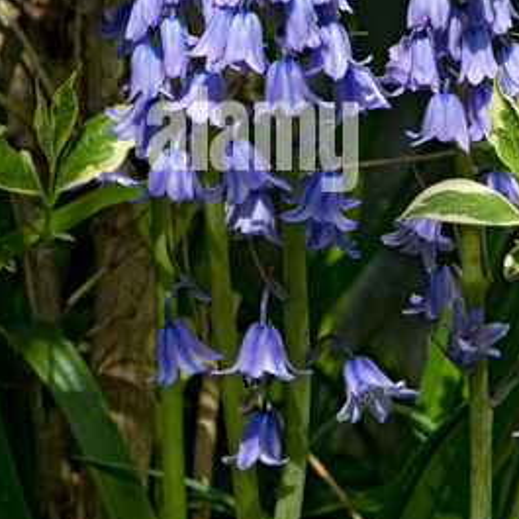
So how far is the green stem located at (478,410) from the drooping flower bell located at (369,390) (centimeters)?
3.0

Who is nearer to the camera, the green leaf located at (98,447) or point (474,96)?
point (474,96)

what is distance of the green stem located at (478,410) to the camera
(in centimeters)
47.0

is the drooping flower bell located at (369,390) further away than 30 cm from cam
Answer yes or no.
Yes.

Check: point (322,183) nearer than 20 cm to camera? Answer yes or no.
No.

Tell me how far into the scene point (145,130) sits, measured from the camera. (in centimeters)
44.6

